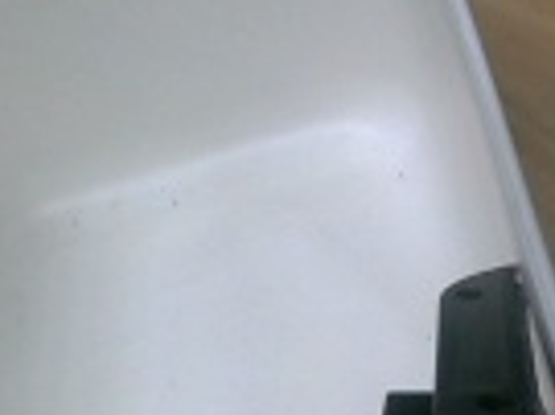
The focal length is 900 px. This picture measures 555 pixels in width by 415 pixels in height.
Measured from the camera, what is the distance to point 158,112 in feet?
1.025

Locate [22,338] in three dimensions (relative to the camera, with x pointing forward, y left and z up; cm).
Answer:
(30.3, 7.9, -4.3)

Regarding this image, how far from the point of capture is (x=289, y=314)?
0.269m

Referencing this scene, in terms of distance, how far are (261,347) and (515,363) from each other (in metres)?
0.189

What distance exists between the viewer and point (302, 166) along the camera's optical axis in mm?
303

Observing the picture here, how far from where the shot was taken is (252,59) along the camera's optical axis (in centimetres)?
30.0

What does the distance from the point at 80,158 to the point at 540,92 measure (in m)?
0.161

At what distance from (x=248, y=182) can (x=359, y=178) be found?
0.039 meters

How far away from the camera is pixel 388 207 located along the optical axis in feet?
0.909

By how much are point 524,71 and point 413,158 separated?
0.242ft

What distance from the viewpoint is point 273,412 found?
25.1 cm

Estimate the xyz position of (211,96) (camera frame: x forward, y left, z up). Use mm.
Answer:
(308, 20, 36)

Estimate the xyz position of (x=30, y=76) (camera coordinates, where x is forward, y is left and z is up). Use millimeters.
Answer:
(306, 74, 40)

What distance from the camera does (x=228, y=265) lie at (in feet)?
0.955

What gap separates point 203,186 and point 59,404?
8.4 cm

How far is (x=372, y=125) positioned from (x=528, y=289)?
20.7cm

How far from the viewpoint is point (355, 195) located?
0.286 metres

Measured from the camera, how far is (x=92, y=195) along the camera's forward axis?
1.069 ft
